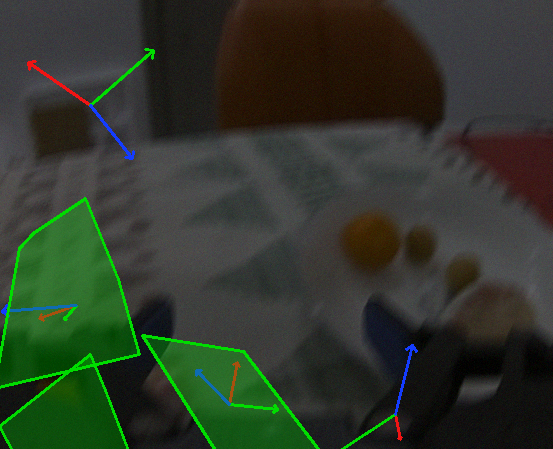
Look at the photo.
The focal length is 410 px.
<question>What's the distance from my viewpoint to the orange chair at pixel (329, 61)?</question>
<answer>It's 742 mm away.</answer>
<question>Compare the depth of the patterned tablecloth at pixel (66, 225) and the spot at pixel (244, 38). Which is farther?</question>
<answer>That would be the spot at pixel (244, 38).</answer>
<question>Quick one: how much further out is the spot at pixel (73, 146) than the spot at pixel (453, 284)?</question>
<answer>It's 1229 mm farther away.</answer>
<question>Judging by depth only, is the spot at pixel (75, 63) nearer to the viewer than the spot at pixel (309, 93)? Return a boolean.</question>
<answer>false</answer>
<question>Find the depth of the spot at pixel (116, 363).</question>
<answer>Maybe 79 mm.</answer>
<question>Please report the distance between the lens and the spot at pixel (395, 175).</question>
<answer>402 mm.</answer>
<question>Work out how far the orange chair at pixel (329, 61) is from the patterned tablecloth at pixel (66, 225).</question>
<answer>Close to 597 mm.</answer>
